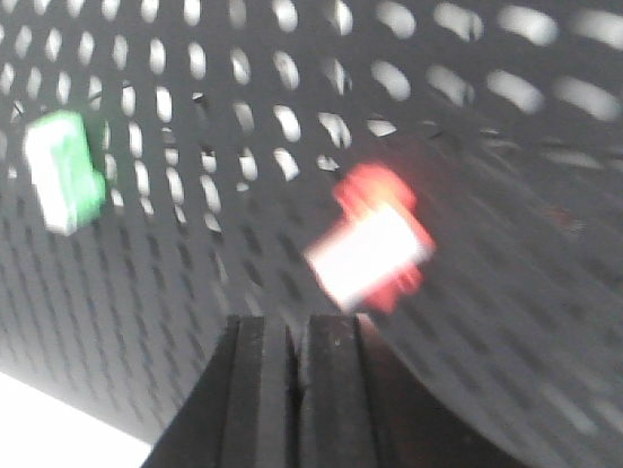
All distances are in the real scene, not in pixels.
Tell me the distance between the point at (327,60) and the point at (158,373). Approximately 18.3 centimeters.
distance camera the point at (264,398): Approximately 8.7 centimeters.
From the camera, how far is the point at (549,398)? Approximately 18.7 centimeters.
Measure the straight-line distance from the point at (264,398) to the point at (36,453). Approximately 29.9 centimeters.
